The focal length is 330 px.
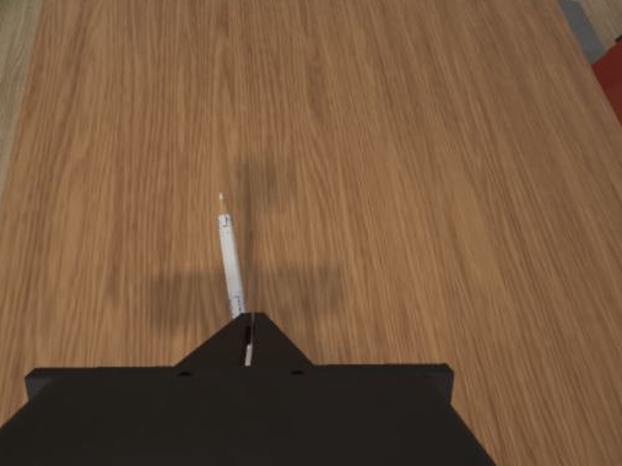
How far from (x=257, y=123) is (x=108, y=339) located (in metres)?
0.213

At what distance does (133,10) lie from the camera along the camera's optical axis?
0.308 metres

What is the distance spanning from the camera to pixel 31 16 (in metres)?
1.154

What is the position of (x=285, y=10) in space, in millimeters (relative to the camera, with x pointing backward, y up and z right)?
(-371, 243, -30)

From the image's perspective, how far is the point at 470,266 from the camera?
1.050ft

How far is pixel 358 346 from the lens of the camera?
0.259 m

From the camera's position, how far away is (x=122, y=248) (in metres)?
0.229

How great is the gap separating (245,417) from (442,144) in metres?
0.354

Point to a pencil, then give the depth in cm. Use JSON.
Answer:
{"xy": [231, 266], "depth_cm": 24.0}

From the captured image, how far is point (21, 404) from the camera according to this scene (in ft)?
0.591

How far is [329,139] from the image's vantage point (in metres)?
0.324

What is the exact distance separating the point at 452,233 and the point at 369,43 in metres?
0.234

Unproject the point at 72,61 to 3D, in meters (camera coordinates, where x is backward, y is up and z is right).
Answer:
(-0.270, 0.146, -0.203)

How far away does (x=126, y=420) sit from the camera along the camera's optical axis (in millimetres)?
75
